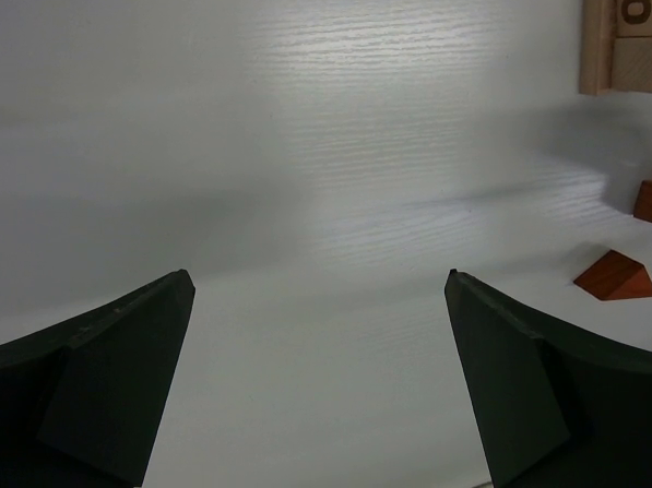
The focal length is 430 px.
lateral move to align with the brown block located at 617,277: Right by 22.4 cm
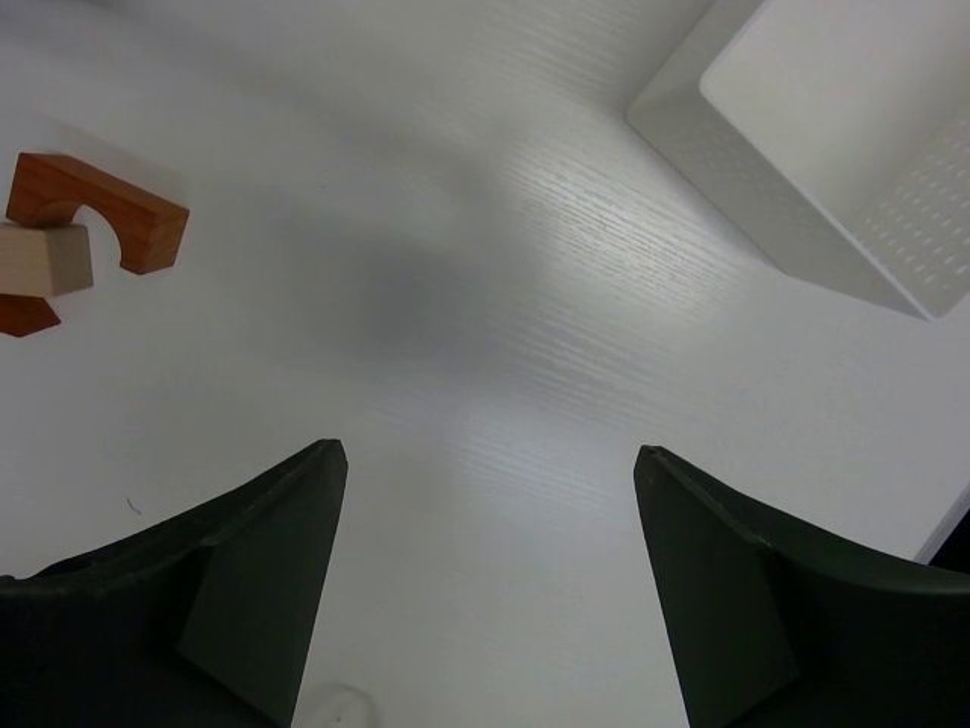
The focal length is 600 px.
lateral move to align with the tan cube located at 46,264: Left by 19.3 cm
